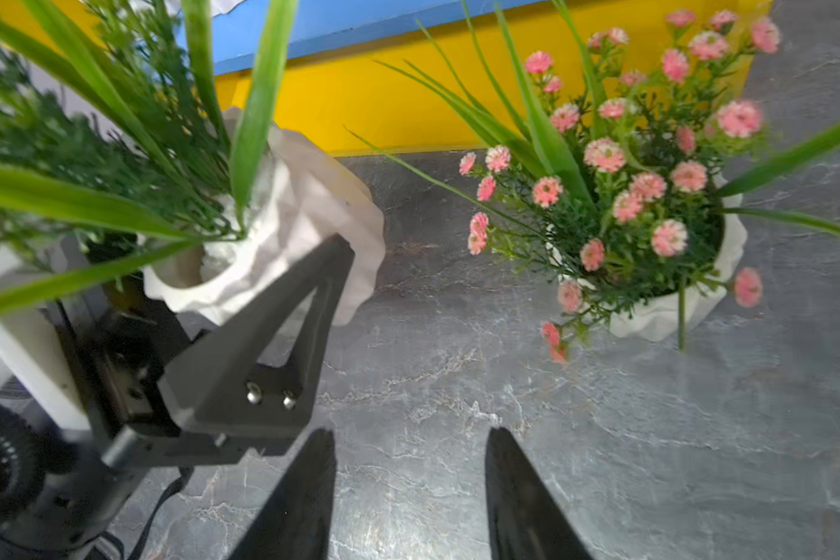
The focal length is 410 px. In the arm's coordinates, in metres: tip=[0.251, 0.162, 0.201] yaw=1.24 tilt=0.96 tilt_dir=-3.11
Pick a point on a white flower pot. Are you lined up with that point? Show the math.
White flower pot: pixel (660, 311)
Spot straight below the gripper: (551, 430)
Offset right in the picture ≈ 0.065 m
Offset up in the picture ≈ 0.048 m
Picture right, in the arm's axes = (cos(yaw), sin(yaw)) = (cos(1.24), sin(1.24)) = (0.325, 0.946)
Picture up, in the arm's axes = (-sin(yaw), cos(yaw)) = (-0.946, 0.325)
Move = offset right · picture right + offset up · picture up = 0.065 · (0.325, 0.946) + 0.048 · (-0.946, 0.325) = (-0.024, 0.077) m
New position = tip + move = (0.251, 0.162) + (-0.024, 0.077) = (0.227, 0.239) m
Distance to move = √((-0.024)² + 0.077²) = 0.081 m
Lined up (within 0.02 m)? 0.081 ≥ 0.02, so no
